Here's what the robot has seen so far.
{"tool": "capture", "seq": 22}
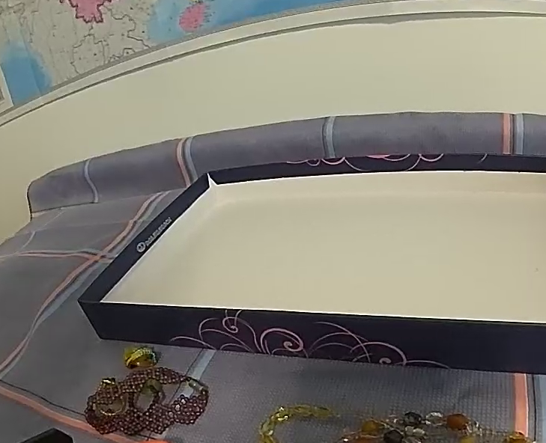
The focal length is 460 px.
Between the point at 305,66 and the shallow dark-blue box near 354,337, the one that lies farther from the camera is the point at 305,66.
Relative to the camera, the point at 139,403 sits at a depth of 22.0 cm.
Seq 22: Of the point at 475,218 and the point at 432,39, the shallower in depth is the point at 475,218.
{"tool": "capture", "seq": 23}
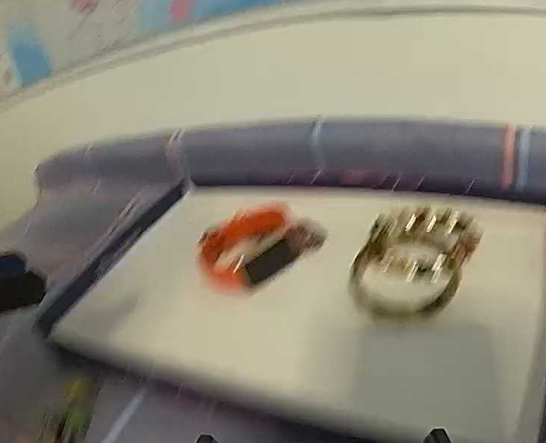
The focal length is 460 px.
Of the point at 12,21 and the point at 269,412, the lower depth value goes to the point at 269,412.
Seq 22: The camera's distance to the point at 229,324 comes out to 22.6 cm.
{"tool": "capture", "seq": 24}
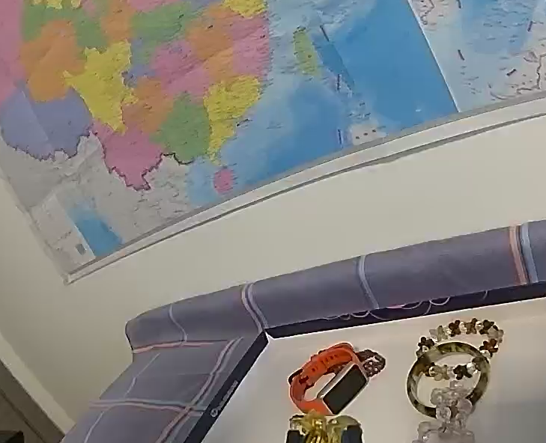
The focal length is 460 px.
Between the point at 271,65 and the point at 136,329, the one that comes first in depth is the point at 271,65.
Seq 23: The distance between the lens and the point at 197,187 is 39.5 cm.
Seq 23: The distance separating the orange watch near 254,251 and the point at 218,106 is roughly 23.5 cm.
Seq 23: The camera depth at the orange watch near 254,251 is 27.8 cm.
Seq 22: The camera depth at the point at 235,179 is 40.8 cm.
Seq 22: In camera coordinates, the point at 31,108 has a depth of 60.6 cm.
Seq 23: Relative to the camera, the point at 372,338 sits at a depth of 22.5 cm.
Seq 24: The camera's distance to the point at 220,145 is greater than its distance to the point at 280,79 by 7.6 cm.
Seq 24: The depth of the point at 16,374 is 135.1 cm.
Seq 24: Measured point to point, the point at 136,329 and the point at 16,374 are 94.9 cm apart.
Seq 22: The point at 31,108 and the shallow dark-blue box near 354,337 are 61.2 cm apart.
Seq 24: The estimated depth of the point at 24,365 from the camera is 137.4 cm.
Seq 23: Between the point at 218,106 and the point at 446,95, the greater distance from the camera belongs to the point at 218,106.
